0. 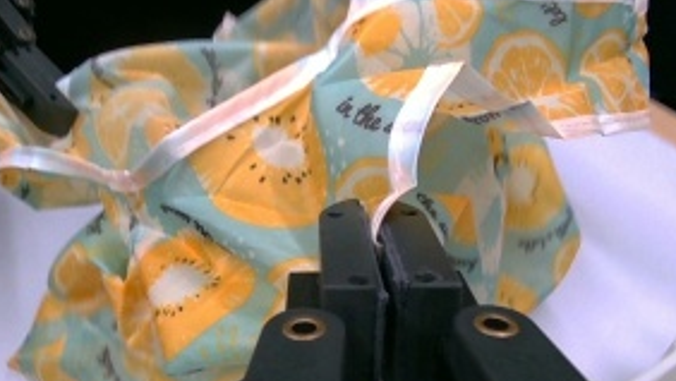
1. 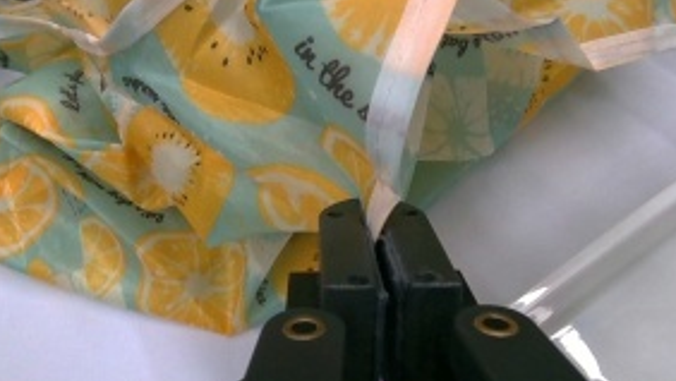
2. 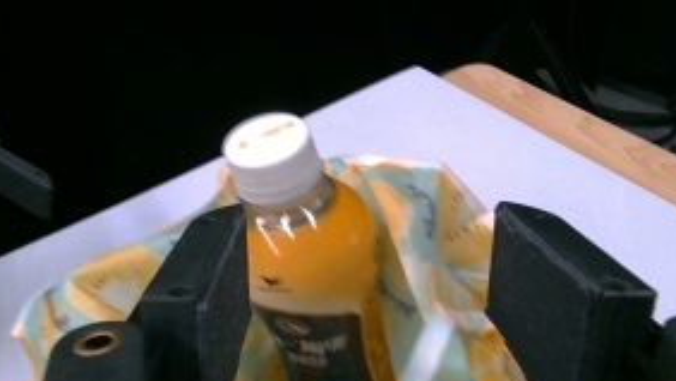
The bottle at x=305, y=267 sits 17.7 centimetres from the camera.
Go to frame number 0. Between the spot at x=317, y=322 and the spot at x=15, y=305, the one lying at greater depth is the spot at x=15, y=305.
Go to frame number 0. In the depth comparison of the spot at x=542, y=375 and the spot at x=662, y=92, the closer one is the spot at x=542, y=375.
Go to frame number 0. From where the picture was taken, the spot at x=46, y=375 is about 26.0 centimetres away.
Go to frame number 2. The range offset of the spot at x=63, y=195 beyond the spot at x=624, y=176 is 82.7 centimetres.
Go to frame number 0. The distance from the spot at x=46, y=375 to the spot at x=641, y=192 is 39.1 centimetres.
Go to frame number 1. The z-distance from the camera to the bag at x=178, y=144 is 15.8 centimetres.
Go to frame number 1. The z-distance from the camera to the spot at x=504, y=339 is 6.9 centimetres.
